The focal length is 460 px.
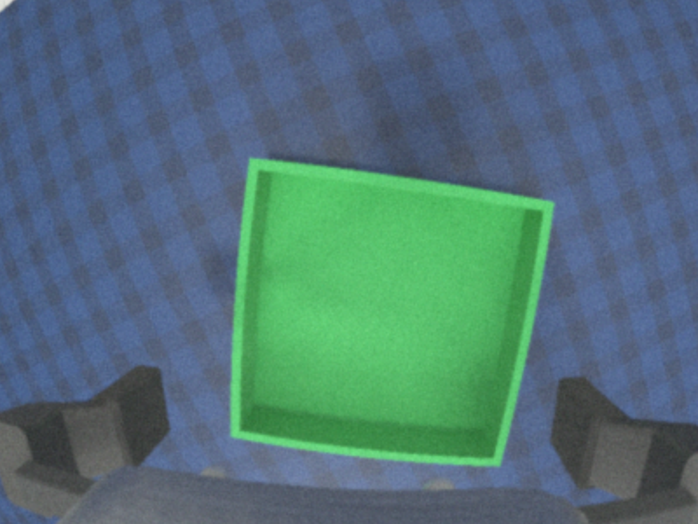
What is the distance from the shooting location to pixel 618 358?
214 mm

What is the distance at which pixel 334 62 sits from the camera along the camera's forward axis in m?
0.202

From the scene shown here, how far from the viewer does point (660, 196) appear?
0.200 metres

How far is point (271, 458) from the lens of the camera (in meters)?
0.233

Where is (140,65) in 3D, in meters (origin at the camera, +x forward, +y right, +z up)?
(0.207, -0.110, 0.099)

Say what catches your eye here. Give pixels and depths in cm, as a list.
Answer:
- tray [383,313]: 21.4 cm

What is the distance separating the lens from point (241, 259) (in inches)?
7.42

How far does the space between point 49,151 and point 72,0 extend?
8.8 cm

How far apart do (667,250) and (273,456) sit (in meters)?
0.241

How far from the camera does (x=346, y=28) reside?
0.655ft

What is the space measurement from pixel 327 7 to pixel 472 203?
0.118 m

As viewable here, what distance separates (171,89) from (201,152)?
37 millimetres

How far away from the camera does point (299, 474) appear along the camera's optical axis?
23.3 centimetres

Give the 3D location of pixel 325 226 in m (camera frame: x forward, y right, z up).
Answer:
(0.210, -0.011, 0.016)

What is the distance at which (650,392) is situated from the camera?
21.6 centimetres
